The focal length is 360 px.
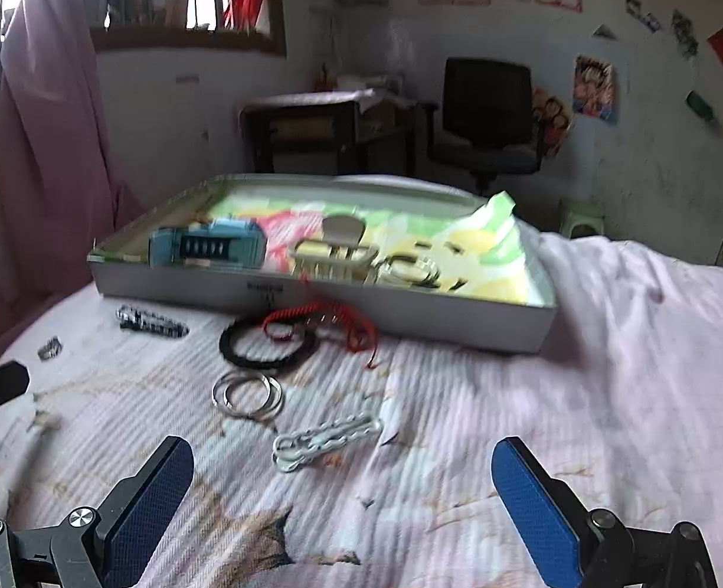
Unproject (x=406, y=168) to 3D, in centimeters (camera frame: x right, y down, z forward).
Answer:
(26.7, -73.9, 203.3)

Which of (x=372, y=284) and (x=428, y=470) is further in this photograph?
(x=372, y=284)

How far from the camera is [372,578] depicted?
94 millimetres

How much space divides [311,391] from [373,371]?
38 millimetres

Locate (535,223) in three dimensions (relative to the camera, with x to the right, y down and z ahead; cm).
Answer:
(102.2, -43.6, 193.7)

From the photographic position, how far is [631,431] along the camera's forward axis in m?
0.165

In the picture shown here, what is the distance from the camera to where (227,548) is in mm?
94

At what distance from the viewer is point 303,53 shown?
53.06 inches

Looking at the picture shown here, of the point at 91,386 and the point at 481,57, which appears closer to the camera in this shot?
the point at 91,386

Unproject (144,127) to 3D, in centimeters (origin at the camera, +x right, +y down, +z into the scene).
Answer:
(-52.0, -43.3, 71.3)

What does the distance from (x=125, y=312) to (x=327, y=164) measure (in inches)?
61.59

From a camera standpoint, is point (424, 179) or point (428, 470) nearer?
point (428, 470)

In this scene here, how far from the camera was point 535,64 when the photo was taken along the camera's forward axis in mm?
1550

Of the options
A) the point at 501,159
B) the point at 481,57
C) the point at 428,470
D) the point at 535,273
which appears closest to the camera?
the point at 428,470

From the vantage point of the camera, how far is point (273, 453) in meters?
0.139

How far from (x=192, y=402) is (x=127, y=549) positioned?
4.20 inches

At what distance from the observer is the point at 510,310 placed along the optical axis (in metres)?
0.199

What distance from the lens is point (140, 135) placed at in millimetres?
708

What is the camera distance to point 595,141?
163.5 cm

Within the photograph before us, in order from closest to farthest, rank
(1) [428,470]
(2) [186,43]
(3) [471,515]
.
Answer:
(3) [471,515], (1) [428,470], (2) [186,43]

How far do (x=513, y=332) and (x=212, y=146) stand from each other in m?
1.036

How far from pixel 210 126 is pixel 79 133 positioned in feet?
1.744

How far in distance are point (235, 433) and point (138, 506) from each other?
0.083 metres
